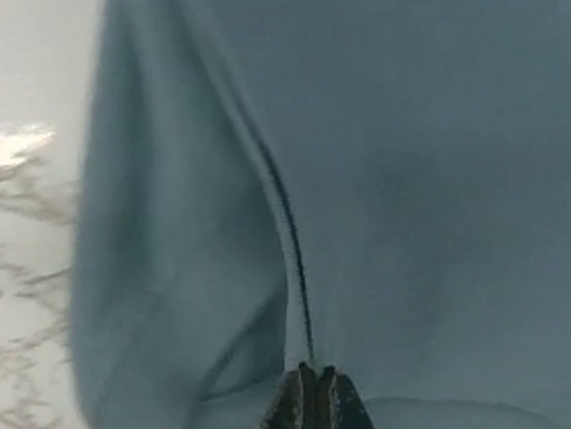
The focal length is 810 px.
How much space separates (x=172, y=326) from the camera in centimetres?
19.9

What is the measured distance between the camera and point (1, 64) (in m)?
0.188

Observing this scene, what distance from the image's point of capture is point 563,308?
0.728ft

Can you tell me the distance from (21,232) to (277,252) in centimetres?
6.2

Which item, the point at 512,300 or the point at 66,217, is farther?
the point at 512,300

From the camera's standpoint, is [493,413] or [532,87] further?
[493,413]

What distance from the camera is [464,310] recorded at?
21.7cm

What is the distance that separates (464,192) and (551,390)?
0.217 ft

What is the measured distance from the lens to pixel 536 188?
0.215 metres

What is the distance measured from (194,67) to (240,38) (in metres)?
0.013

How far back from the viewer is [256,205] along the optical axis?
19.5 cm

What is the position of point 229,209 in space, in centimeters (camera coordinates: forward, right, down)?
(19.4, -1.3, -0.1)

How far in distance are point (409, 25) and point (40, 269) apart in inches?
4.29

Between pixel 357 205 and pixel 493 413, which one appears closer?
pixel 357 205

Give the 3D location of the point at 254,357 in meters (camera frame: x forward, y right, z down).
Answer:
(0.199, -0.008, 0.036)

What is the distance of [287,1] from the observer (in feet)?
0.635

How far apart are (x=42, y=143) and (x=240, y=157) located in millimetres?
46

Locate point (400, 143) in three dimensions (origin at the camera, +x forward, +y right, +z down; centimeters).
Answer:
(20.7, 3.0, -1.8)

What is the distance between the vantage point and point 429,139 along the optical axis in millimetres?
208

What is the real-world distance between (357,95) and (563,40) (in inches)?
2.21

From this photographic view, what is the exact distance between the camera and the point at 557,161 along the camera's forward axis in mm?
214
